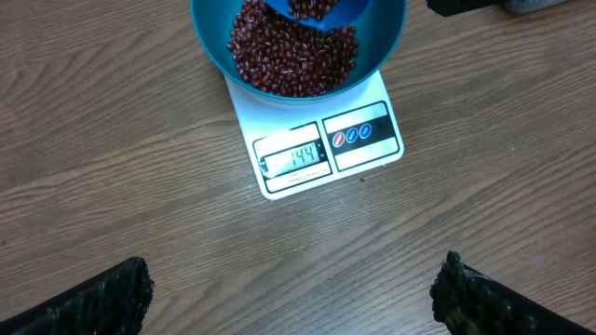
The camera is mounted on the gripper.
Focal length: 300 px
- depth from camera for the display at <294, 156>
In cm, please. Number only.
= 30.3
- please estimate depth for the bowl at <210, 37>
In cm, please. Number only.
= 24.7
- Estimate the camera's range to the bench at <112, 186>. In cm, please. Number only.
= 31.4
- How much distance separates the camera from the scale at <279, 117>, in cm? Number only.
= 30.2
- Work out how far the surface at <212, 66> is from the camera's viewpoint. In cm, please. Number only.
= 32.9
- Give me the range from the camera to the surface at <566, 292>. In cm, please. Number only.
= 31.2
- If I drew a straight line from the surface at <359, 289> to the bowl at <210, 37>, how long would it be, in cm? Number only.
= 27.5
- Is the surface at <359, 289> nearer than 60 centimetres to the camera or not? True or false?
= True.
